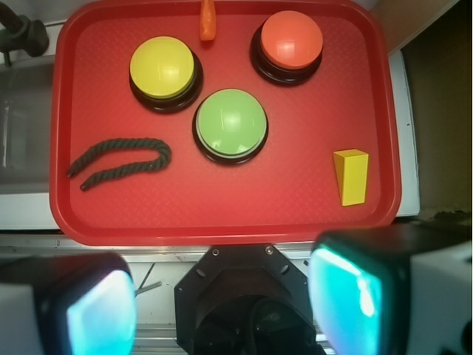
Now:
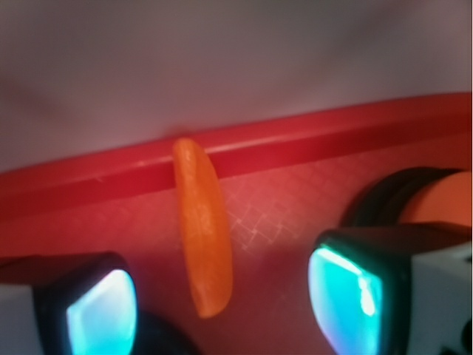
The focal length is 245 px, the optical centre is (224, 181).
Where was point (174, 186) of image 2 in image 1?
[199, 13]
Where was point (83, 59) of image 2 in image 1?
out of view
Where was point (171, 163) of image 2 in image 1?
[200, 2]
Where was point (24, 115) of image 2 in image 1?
out of view
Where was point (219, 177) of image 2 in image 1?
[216, 13]
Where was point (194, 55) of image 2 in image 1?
out of view
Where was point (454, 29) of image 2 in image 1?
out of view
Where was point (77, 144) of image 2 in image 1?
out of view
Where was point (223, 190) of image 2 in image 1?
[217, 17]
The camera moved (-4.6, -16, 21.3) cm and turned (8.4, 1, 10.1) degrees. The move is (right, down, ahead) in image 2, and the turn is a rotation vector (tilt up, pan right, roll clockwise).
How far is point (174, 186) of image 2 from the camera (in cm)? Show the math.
In image 1: (199, 13)
Lens distortion: too large to triangulate
Estimated depth ≈ 11.1 cm
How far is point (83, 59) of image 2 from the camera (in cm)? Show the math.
In image 1: out of view, so can't triangulate
Estimated depth ≈ 6.5 cm
